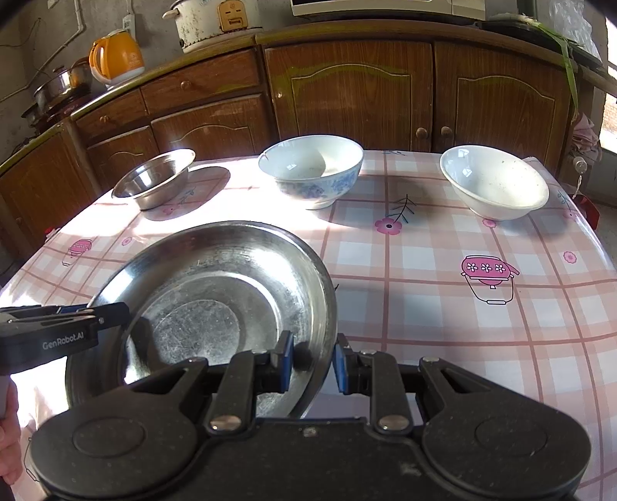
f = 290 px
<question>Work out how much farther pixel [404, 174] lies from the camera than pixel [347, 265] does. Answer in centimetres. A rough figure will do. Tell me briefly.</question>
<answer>Pixel [404, 174] is farther by 11 cm.</answer>
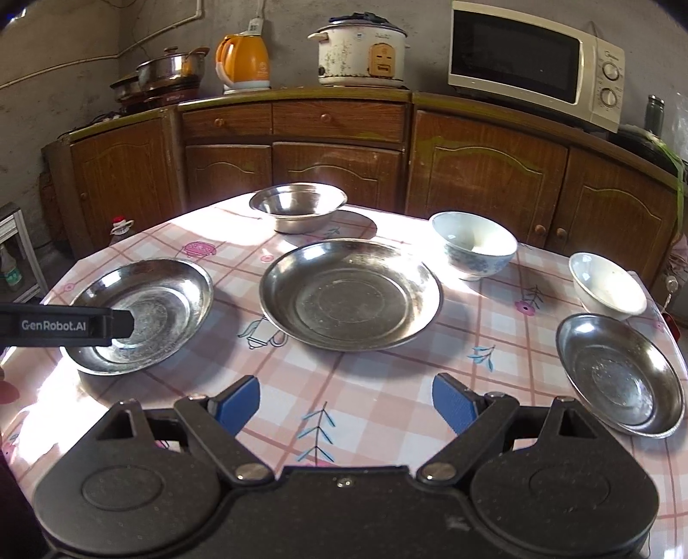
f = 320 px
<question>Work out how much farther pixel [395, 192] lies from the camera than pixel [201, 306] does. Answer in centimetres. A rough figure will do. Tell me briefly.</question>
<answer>Pixel [395, 192] is farther by 43 cm.</answer>
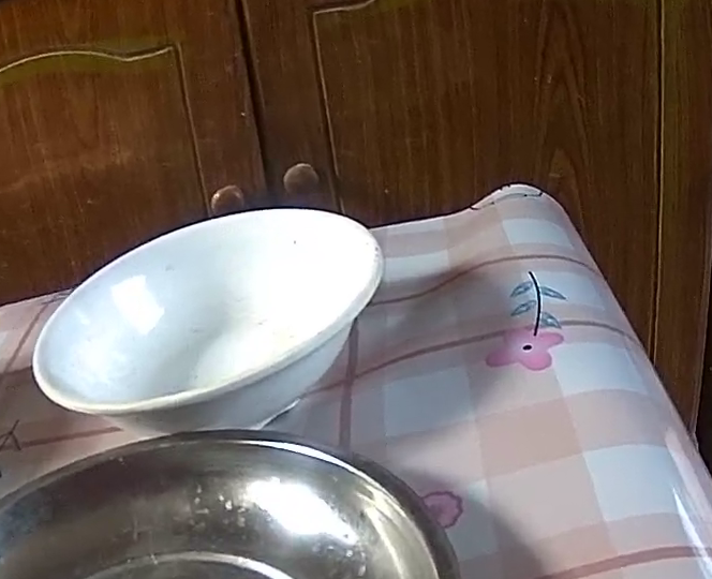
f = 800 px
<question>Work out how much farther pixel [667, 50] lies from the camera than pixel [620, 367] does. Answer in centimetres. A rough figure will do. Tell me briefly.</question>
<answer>Pixel [667, 50] is farther by 29 cm.</answer>
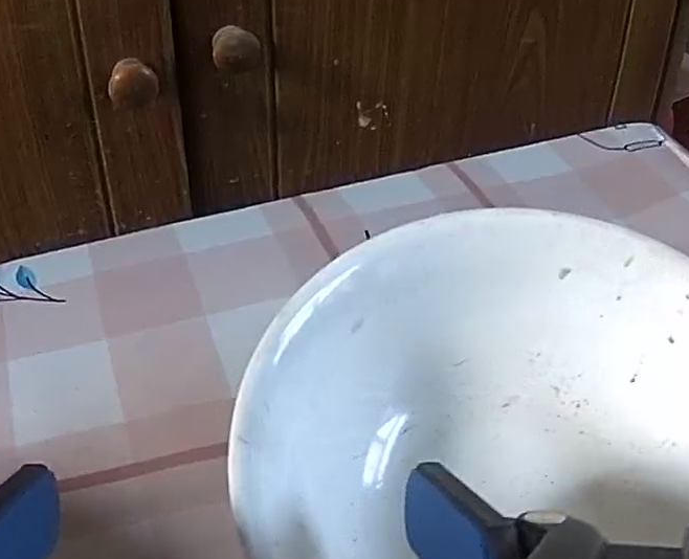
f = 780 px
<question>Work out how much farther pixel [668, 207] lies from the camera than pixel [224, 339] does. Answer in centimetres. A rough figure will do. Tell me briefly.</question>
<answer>Pixel [668, 207] is farther by 4 cm.</answer>
